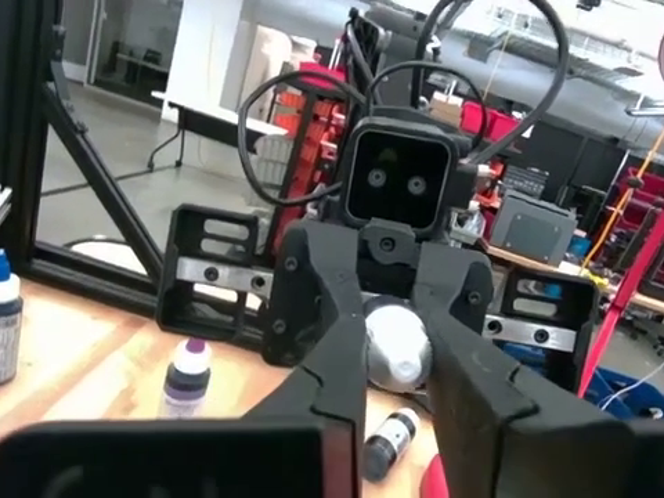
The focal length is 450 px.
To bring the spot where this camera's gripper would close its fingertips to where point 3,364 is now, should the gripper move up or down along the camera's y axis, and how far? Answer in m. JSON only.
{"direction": "down", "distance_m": 0.079}

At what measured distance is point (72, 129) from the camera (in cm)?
50.0

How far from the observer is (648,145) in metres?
4.460

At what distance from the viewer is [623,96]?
4422 millimetres

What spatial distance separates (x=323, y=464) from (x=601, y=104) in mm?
5424

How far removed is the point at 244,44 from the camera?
496.0 centimetres

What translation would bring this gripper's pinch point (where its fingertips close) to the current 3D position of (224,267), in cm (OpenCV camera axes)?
(-6.1, -1.1, 8.5)

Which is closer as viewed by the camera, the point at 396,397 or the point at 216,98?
the point at 396,397

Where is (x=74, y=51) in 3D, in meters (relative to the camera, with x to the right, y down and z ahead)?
(-2.749, -2.104, 4.845)

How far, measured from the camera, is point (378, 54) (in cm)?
36.7

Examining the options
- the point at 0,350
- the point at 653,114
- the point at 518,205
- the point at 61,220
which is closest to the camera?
the point at 0,350

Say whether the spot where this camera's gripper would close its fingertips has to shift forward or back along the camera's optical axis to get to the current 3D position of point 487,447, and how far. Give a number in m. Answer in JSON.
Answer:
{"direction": "back", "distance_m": 0.045}

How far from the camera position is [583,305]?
0.194 metres

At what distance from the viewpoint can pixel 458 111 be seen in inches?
82.15

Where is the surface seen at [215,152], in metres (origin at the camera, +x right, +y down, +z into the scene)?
(-1.180, -0.974, 4.572)

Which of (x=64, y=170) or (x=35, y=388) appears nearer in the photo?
(x=35, y=388)

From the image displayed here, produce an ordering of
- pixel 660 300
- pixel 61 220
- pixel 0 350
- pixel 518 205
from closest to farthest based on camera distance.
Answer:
pixel 0 350, pixel 518 205, pixel 660 300, pixel 61 220

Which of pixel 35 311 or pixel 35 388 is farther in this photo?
pixel 35 311

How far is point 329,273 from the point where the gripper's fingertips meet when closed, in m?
0.051

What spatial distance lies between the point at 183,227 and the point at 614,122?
5.365 meters

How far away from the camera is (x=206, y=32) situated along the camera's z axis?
16.255 ft

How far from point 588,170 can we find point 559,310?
5066 millimetres

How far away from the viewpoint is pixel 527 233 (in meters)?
2.053

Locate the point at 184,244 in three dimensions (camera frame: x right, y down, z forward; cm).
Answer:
(-6.6, -0.2, 20.4)

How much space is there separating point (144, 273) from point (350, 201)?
49.0 centimetres

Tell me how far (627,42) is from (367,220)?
16.431 feet

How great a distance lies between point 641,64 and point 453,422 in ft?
18.014
